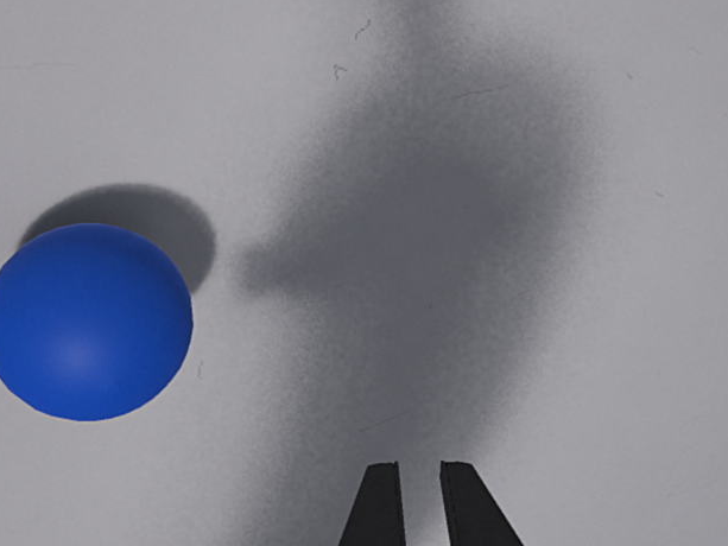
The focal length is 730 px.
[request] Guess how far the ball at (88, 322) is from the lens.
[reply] Approximately 13.4 centimetres
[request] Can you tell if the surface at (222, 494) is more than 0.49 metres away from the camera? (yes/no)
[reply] No
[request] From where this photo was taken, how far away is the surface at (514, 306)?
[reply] Approximately 25.5 centimetres
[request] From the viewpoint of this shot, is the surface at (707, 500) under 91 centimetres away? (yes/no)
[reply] Yes
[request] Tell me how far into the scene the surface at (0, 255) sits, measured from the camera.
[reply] Approximately 15.7 centimetres
